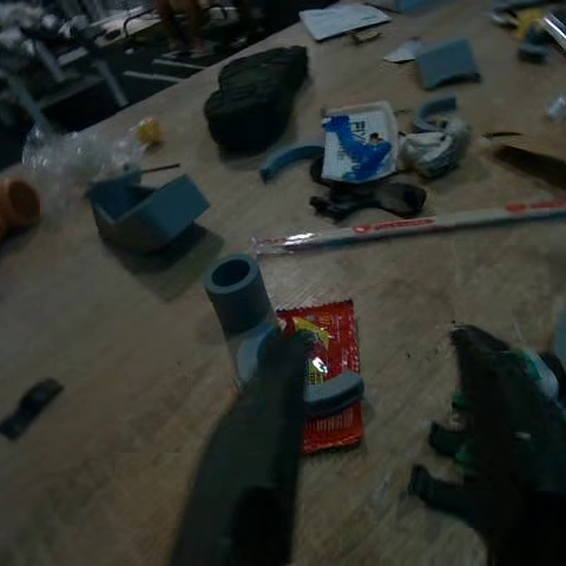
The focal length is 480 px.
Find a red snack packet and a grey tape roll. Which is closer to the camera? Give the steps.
Red snack packet: at (337, 430), depth ~ 18.8 cm
Grey tape roll: at (232, 282), depth ~ 24.3 cm
Compare the depths: 18.8 < 24.3
Closer: red snack packet
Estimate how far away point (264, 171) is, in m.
0.350
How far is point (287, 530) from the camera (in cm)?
7.0
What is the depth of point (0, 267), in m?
0.342
